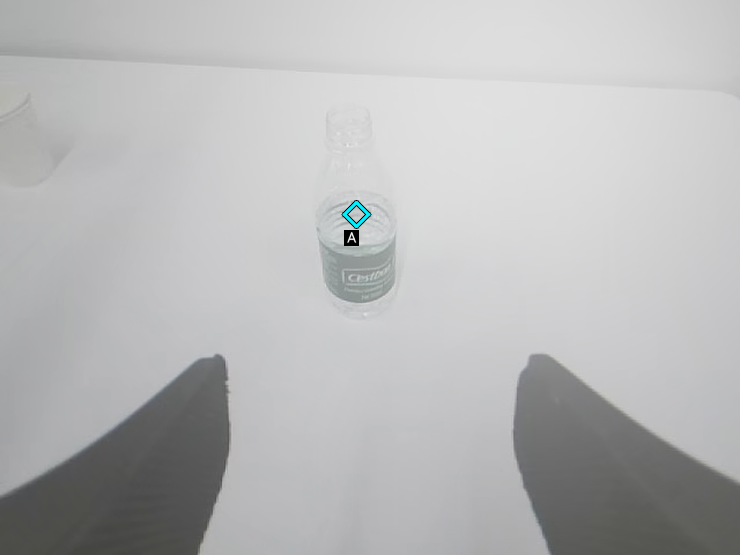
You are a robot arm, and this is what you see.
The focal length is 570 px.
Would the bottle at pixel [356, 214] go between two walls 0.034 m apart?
nope
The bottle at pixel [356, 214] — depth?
about 0.390 m
